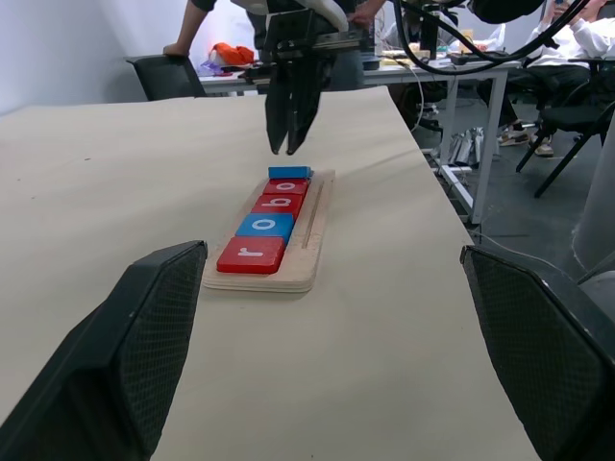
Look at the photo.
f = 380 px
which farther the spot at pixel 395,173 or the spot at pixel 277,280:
the spot at pixel 395,173
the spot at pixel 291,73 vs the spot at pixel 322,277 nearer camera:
the spot at pixel 322,277
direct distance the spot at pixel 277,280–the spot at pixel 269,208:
7.4 cm
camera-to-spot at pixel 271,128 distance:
29.1 cm
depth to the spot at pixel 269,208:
24.3 cm
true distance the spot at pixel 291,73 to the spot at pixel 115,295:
23.9 cm
